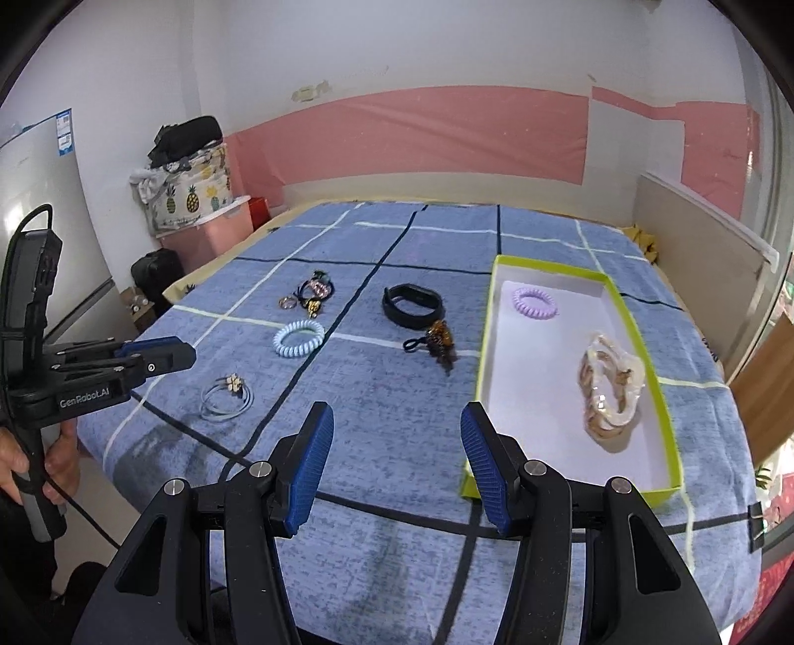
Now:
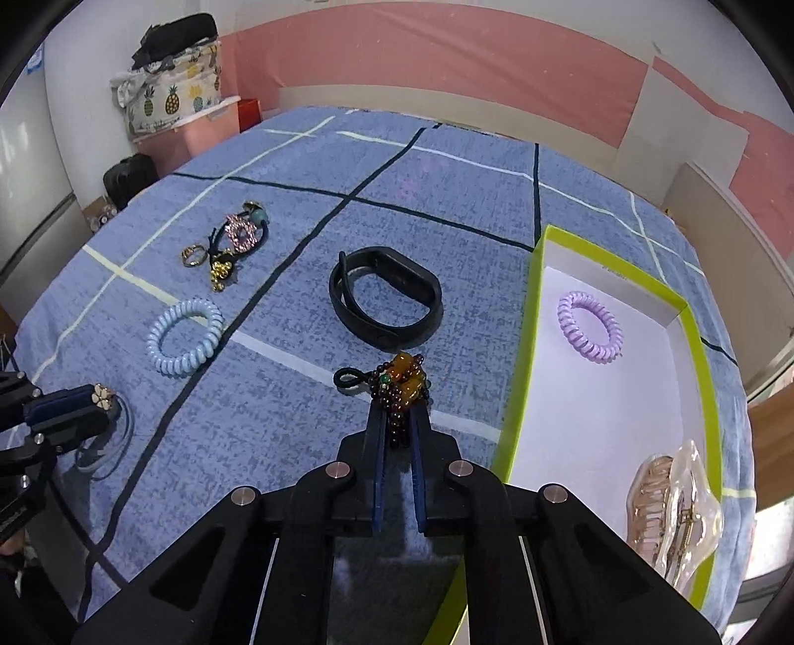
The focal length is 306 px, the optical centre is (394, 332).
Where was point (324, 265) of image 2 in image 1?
[375, 299]
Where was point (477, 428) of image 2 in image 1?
[471, 353]
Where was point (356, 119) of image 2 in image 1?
[365, 212]
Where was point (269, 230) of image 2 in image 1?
[334, 286]
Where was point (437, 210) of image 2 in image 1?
[434, 264]
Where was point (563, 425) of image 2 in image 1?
[521, 348]
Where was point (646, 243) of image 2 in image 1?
[588, 252]
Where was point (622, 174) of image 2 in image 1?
[590, 207]
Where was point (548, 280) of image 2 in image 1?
[505, 287]
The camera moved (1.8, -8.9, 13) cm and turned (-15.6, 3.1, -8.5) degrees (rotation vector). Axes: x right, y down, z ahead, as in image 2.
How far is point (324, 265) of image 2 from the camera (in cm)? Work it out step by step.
Match in image 1: (375, 299)
Lens distortion: small
Without the rotation = (375, 299) rotated by (15.6, -3.1, 8.5) degrees = (368, 206)
Shift in y = 206 - 265 = -59 px
Pixels from centre = 206 - 332 = -126 px
Depth = (focal length * move down - pixels from centre * move ahead) / shift = (306 * (-8.9) - (-126) * 13) / (-59) = (-2723.4 - (-1638)) / (-59) = -1085.4 / (-59) = 18.4 cm
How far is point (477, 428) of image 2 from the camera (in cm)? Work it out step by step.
Match in image 1: (471, 353)
Lens distortion: small
Without the rotation = (471, 353) rotated by (15.6, -3.1, 8.5) degrees = (457, 279)
Shift in y = 279 - 428 = -149 px
Pixels from centre = 279 - 332 = -53 px
Depth = (focal length * move down - pixels from centre * move ahead) / shift = (306 * (-8.9) - (-53) * 13) / (-149) = (-2723.4 - (-689)) / (-149) = -2034.4 / (-149) = 13.7 cm
